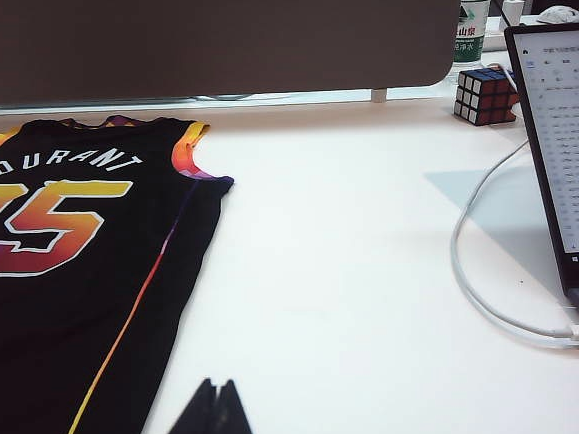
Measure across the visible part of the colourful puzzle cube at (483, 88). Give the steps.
True size ≈ 7.6 cm
Endpoints: (482, 68), (487, 124)
Apparent size = √((487 - 482)² + (124 - 68)²) = 56 px
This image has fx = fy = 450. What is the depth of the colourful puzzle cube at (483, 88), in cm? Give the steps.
Depth = focal length · true size / apparent size = 450 · 7.6 / 56 = 61.1 cm
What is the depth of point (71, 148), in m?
0.62
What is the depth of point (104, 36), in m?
0.68
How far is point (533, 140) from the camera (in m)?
0.33
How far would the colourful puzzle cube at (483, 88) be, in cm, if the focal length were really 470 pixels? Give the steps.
Depth = focal length · true size / apparent size = 470 · 7.6 / 56 = 63.8 cm
